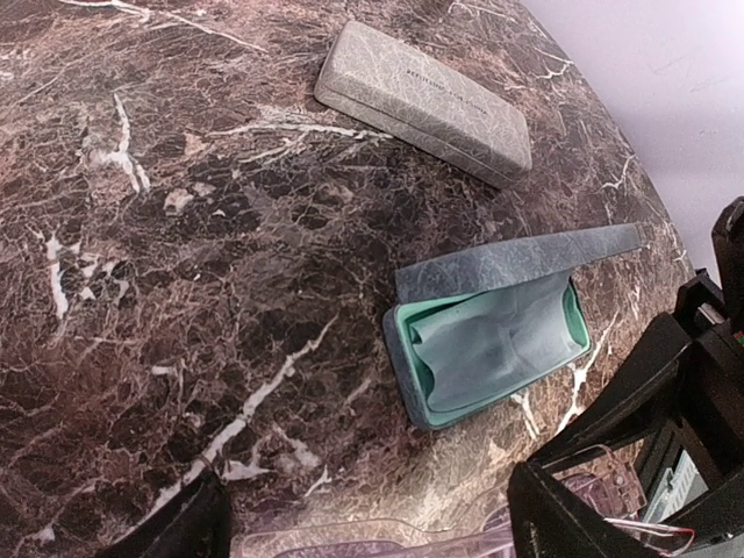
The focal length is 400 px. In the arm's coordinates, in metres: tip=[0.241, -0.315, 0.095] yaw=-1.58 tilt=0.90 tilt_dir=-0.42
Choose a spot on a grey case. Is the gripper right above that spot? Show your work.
Grey case: at (378, 80)
Where the gripper would land: (286, 465)
Error right in the picture ≈ 0.032 m
Error up in the picture ≈ 0.210 m
Picture right, in the arm's axes = (cos(yaw), sin(yaw)) = (cos(-1.58), sin(-1.58)) = (-0.009, -1.000)
Picture up, in the arm's axes = (-sin(yaw), cos(yaw)) = (1.000, -0.009)
Move = error right · picture right + error up · picture up = 0.032 · (-0.009, -1.000) + 0.210 · (1.000, -0.009) = (0.210, -0.034) m
Goal = tip + move = (0.241, -0.315) + (0.210, -0.034) = (0.451, -0.349) m
Distance to move = √(0.210² + (-0.034)²) = 0.213 m
Lined up (within 0.02 m)? 0.213 ≥ 0.02, so no
